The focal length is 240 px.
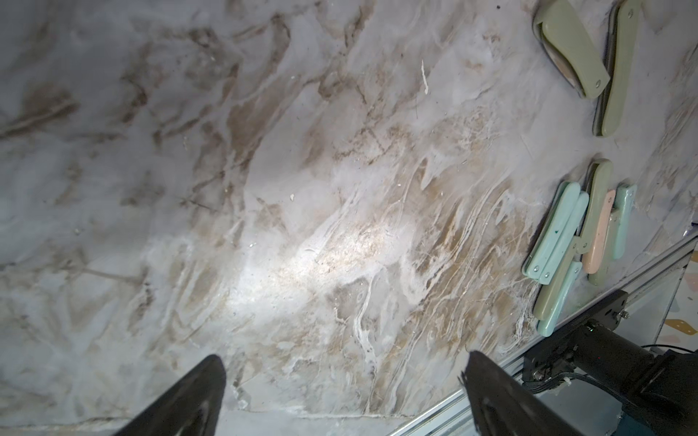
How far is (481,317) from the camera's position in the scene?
25.8 centimetres

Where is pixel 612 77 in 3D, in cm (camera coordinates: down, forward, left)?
(-12.1, 21.4, -23.3)

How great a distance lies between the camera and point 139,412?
0.154m

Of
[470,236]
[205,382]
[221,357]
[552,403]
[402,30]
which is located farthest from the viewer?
[552,403]

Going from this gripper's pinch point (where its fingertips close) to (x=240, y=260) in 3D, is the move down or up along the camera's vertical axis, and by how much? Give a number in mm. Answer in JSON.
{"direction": "up", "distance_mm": 31}

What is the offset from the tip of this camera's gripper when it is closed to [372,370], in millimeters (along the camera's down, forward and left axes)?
(71, 125, -25)

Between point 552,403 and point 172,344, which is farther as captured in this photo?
point 552,403

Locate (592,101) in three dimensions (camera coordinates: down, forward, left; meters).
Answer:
(-0.106, 0.221, -0.224)

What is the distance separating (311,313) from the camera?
0.178 m

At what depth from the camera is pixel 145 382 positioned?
0.150 metres

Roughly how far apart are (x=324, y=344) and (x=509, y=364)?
267 mm

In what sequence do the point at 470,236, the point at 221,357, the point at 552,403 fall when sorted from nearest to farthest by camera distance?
the point at 221,357
the point at 470,236
the point at 552,403

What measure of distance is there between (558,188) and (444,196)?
140 mm

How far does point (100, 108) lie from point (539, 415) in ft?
0.615

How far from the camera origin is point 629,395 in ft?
0.964

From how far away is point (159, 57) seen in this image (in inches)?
4.28

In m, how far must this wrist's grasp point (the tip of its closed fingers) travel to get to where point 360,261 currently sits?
0.090

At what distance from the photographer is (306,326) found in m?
0.180

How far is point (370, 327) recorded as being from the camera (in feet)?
0.669

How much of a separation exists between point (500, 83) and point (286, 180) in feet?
0.552

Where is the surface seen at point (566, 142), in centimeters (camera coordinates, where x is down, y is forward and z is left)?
(-7.2, 22.5, -20.4)

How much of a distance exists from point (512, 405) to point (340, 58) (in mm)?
157

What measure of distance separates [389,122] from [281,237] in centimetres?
9.7

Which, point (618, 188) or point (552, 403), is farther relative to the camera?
point (552, 403)

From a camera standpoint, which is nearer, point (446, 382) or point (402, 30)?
point (402, 30)

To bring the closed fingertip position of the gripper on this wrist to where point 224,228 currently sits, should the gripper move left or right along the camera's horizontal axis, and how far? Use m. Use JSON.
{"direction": "left", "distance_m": 0.069}

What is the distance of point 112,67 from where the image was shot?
104mm
